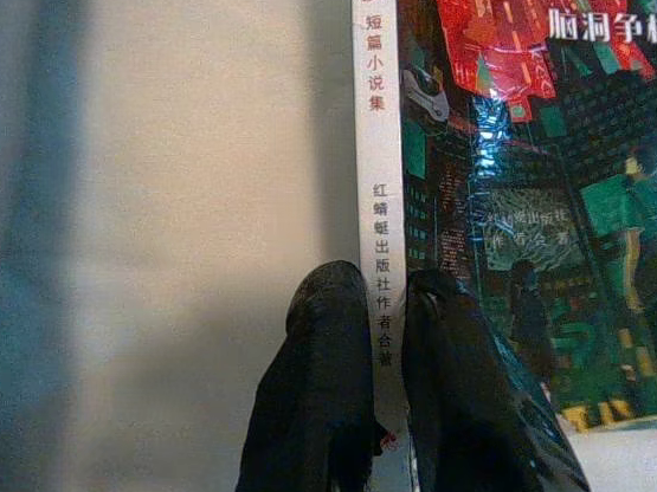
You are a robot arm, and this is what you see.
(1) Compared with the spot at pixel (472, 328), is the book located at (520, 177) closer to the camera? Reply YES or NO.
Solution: NO
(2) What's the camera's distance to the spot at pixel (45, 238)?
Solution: approx. 14.4 centimetres
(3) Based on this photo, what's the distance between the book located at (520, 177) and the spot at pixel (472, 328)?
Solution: approx. 7.7 centimetres
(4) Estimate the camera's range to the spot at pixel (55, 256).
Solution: approx. 14.3 centimetres
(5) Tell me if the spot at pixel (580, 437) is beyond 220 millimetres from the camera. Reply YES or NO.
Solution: NO
